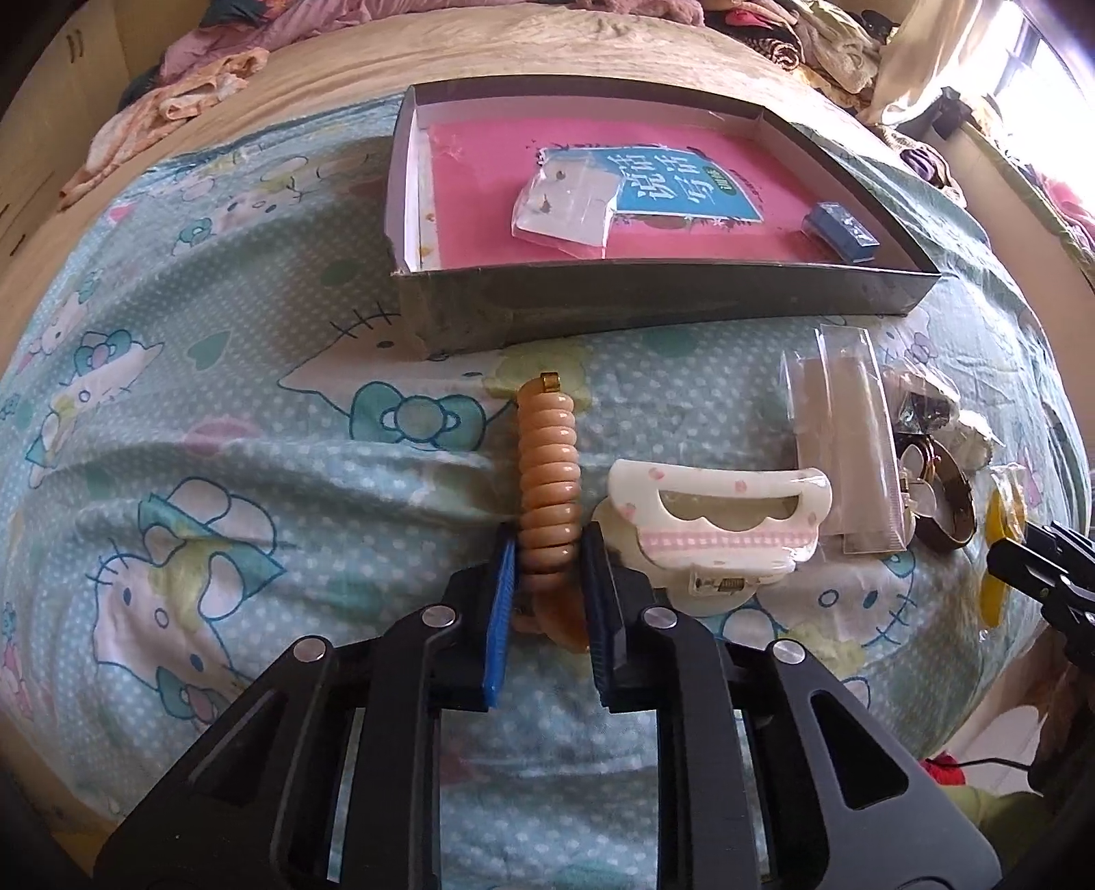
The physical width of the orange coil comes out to 0.016 meters.
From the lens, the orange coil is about 0.108 meters away.
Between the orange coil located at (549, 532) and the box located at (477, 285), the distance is 0.074 meters.
